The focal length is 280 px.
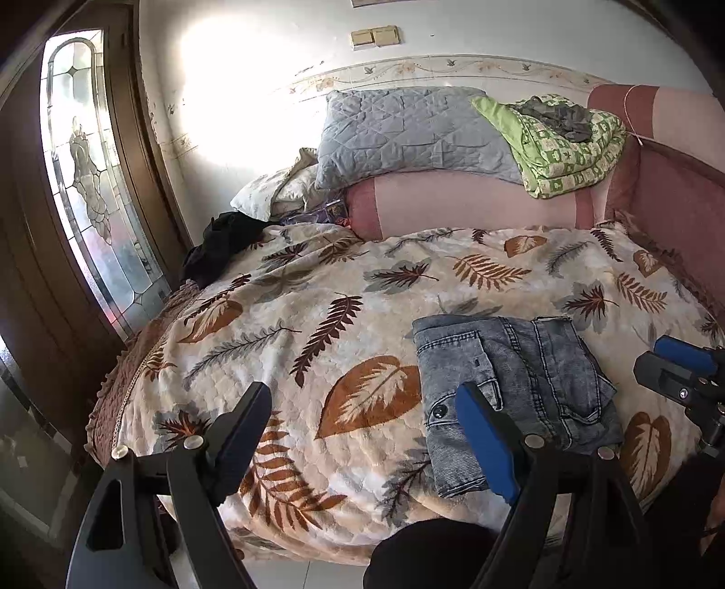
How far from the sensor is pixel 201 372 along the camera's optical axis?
1.354ft

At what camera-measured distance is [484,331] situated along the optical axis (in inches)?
12.27

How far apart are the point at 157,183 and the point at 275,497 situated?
1.330 meters

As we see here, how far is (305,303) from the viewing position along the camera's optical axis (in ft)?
1.711

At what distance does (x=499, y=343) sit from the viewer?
28.7 cm

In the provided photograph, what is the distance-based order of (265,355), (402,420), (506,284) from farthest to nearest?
(506,284), (265,355), (402,420)

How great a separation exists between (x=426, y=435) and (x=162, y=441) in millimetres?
367

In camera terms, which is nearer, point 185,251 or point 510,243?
point 510,243

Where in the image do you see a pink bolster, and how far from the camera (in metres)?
(476, 204), 0.689 metres

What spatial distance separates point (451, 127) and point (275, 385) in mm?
753

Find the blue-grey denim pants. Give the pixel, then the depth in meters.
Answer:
[512, 390], 0.233 meters

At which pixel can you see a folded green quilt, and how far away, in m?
(567,145), 0.474 m

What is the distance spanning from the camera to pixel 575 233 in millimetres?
600

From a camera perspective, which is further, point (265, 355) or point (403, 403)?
point (265, 355)

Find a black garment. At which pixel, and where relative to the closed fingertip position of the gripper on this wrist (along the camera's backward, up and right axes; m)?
[218,245], offset (-0.618, 0.235, -0.435)

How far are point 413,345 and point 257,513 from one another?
30.4cm

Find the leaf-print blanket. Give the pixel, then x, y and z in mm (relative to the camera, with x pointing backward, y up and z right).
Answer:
(317, 326), at (-472, -27, -75)

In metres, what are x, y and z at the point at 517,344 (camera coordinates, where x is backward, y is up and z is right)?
(-0.287, -0.039, 0.181)

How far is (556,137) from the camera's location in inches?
19.11

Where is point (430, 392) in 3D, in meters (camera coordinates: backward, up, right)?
(-0.271, -0.083, 0.070)

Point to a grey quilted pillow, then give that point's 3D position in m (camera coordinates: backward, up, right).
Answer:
[408,132], at (-0.641, 0.490, 0.128)

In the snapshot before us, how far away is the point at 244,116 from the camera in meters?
0.855

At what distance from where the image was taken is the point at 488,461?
0.077 metres
